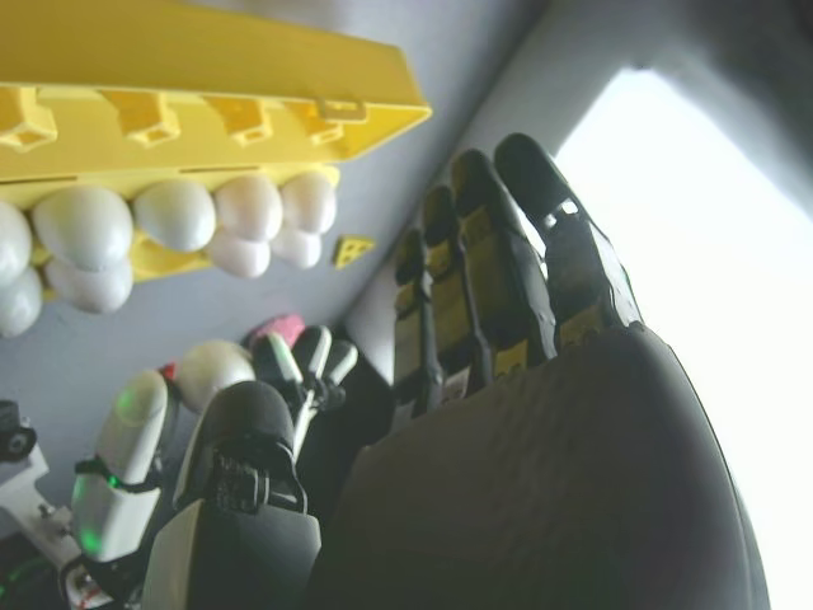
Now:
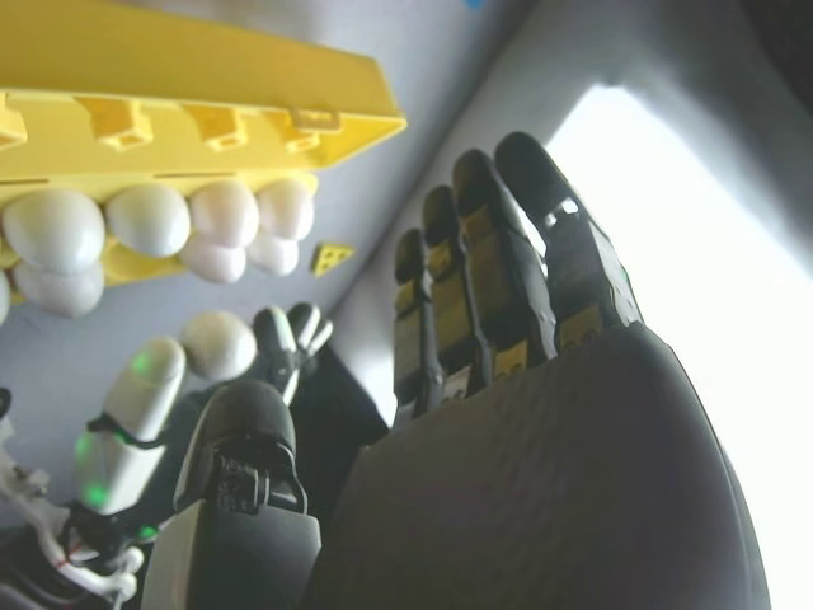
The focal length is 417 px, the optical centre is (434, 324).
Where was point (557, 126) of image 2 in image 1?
[583, 112]
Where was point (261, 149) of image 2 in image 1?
[285, 142]
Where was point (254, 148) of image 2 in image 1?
[279, 140]
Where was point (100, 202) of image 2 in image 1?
[128, 198]
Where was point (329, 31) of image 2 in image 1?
[353, 21]
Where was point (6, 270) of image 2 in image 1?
[38, 267]
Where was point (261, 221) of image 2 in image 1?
[284, 215]
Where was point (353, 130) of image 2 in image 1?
[377, 120]
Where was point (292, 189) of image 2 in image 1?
[316, 182]
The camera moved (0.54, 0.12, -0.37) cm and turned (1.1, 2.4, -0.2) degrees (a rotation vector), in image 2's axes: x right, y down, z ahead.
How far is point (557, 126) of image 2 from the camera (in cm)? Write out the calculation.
Same point in image 1: (583, 112)
Lens distortion: small
Without the rotation = (583, 112) rotated by (-1.1, -2.4, 0.2) degrees = (563, 125)
Disparity in x = 563 - 557 = 6 px, too small to triangulate
Depth by eye ~ 37.6 cm
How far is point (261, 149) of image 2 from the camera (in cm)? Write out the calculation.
Same point in image 1: (285, 142)
Lens distortion: small
Without the rotation = (285, 142) rotated by (-1.1, -2.4, 0.2) degrees = (267, 148)
Disparity in x = 267 - 261 = 6 px, too small to triangulate
Depth by eye ~ 26.5 cm
